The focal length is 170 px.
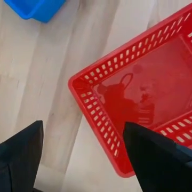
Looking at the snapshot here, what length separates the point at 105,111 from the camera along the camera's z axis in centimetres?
23.0

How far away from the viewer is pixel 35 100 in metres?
0.240

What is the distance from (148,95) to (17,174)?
19.3 centimetres

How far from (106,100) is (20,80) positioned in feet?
0.419

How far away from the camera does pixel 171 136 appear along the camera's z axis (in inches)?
7.77

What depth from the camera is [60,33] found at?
234 millimetres

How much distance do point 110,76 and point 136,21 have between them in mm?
76

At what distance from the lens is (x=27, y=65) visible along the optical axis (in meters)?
0.239

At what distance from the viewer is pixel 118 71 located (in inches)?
8.93

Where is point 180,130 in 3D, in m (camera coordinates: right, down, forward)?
(0.089, 0.038, 0.199)

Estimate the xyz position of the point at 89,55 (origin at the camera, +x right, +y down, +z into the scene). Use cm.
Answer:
(-1.0, -5.4, 23.2)

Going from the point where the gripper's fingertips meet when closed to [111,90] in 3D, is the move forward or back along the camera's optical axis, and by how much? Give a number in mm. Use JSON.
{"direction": "forward", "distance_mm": 120}

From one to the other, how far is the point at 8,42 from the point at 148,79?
0.203m

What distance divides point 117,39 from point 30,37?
0.398ft

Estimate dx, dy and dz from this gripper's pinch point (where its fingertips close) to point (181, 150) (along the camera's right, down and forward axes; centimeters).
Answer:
(3.9, 0.2, -3.6)

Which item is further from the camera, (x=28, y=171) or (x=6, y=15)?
(x=6, y=15)

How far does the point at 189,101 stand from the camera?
0.733 feet

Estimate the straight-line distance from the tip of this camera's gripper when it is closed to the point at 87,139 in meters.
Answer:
0.133

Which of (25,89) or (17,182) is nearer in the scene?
(17,182)

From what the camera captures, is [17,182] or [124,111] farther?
[124,111]

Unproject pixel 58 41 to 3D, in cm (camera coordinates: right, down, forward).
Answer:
(-5.2, -7.5, 23.4)

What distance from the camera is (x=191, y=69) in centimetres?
22.2

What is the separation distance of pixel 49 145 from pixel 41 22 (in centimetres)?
17.6

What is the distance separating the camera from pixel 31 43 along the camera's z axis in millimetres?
237

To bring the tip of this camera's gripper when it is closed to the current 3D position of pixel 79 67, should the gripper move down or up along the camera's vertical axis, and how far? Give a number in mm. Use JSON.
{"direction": "up", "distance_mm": 58}
